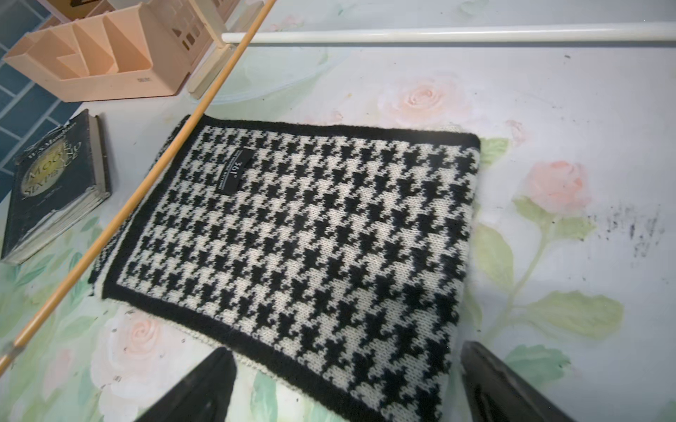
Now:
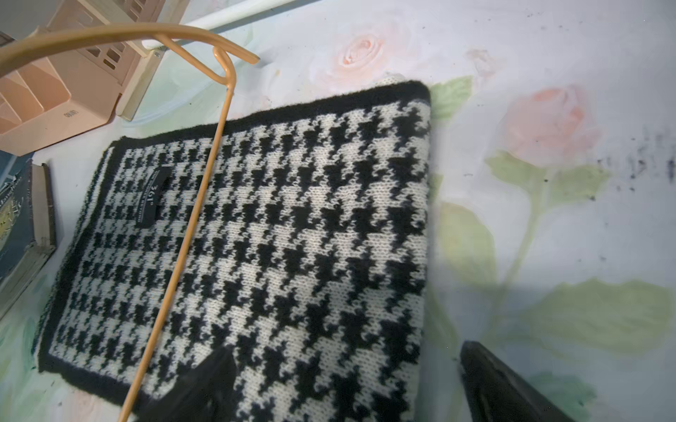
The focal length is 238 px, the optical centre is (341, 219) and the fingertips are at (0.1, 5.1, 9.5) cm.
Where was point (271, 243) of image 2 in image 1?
[349, 226]
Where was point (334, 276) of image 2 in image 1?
[399, 258]
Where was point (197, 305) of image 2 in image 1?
[278, 263]
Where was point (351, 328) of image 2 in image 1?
[412, 296]
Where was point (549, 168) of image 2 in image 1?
[556, 215]
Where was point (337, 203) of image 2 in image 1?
[404, 207]
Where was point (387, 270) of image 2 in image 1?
[441, 260]
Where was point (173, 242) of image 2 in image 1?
[254, 211]
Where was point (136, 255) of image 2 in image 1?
[216, 215]
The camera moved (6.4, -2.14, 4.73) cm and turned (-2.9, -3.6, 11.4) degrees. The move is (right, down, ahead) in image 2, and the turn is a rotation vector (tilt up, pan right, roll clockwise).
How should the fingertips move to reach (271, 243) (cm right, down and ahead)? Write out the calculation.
Same point in image 1: (349, 226)
Lens distortion: small
Without the rotation = (349, 226) rotated by (2.9, 3.6, -11.4) degrees = (364, 211)
Shift in x = 364 - 271 = 93 px
Pixels from centre = 364 - 341 = 23 px
Depth = (focal length × move right - pixels from centre × move ahead) / shift = (238 × 6.4 - 23 × 4.73) / 93 = (1523.2 - 108.79) / 93 = 1414.41 / 93 = 15.2 cm
Right of the camera ≈ -4.4 cm
Down from the camera ≈ 1.4 cm
From the fingertips = (right, down, depth) - fingertips = (-4.4, 1.4, 15.2) - (0.1, 5.1, 9.5) = (-4.5, -3.7, 5.7) cm
Would closing now pinch that exact spot? no
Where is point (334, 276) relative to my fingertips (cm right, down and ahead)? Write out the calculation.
Same point in image 1: (399, 258)
Lens distortion: small
Without the rotation = (399, 258) rotated by (2.9, 3.6, -11.4) degrees = (420, 233)
Shift in x = 420 - 334 = 86 px
Pixels from centre = 420 - 341 = 79 px
Depth = (focal length × move right - pixels from centre × move ahead) / shift = (238 × 6.4 - 79 × 4.73) / 86 = (1523.2 - 373.67) / 86 = 1149.53 / 86 = 13.4 cm
Right of the camera ≈ -0.4 cm
Down from the camera ≈ 3.0 cm
From the fingertips = (right, down, depth) - fingertips = (-0.4, 3.0, 13.4) - (0.1, 5.1, 9.5) = (-0.5, -2.1, 3.9) cm
Would closing now pinch that exact spot? no
